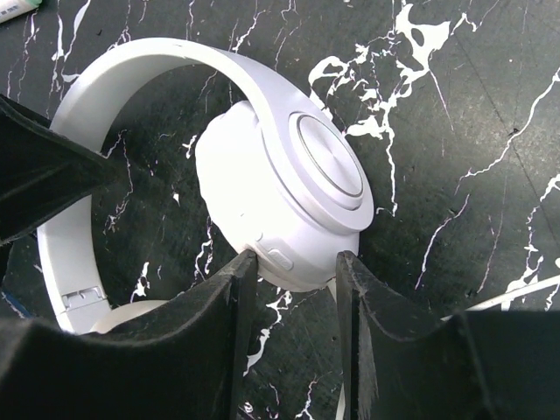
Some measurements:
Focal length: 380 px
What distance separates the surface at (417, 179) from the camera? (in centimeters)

It's 19 cm away.

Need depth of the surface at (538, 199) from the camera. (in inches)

Somewhere near 6 in.

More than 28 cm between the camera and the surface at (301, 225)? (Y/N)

N

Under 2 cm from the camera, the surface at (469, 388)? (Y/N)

N

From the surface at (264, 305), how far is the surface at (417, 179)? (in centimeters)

I get 12 cm.

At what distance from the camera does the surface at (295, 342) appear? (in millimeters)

Estimated at 223 mm.

